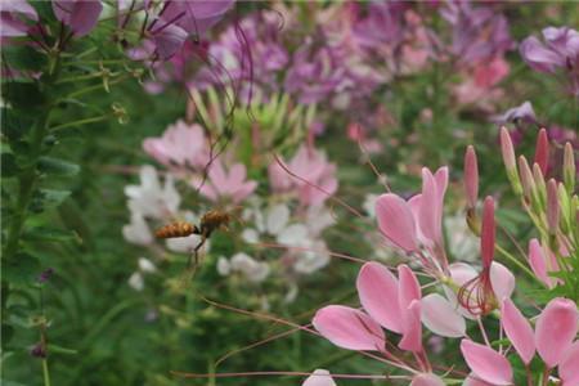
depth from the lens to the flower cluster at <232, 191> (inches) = 38.5
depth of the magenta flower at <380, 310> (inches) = 23.4
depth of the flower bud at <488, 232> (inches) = 23.6
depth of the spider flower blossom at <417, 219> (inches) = 24.8
